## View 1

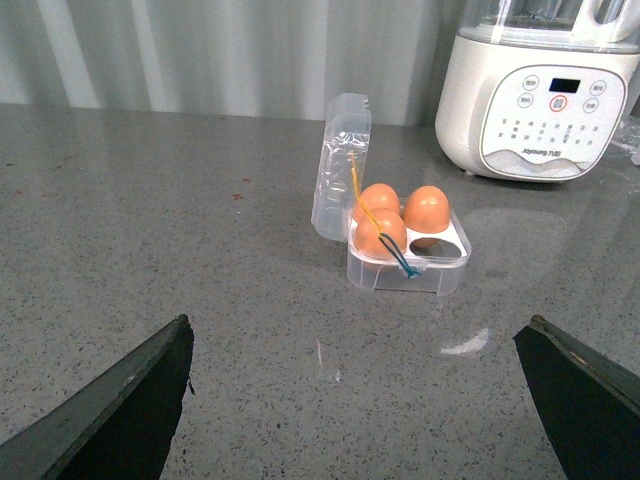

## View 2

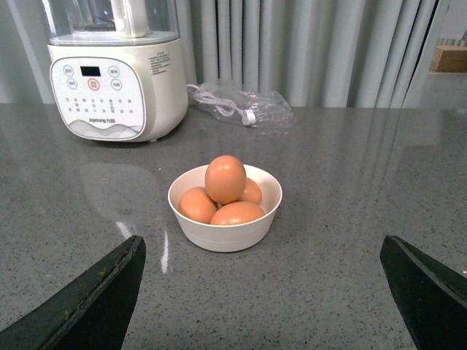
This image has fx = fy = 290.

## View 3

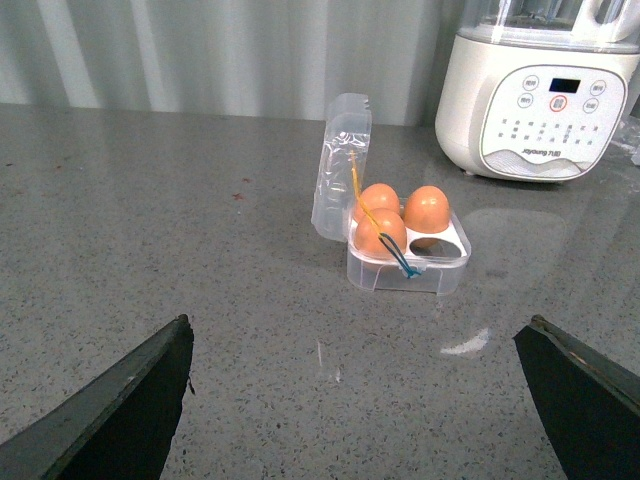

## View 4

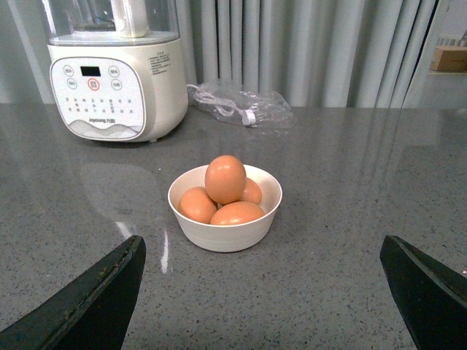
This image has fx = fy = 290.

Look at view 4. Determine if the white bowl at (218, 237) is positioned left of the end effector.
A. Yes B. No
A
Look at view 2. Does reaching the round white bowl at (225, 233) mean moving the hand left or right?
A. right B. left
B
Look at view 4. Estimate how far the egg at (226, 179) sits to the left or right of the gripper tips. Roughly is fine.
Left 16 millimeters
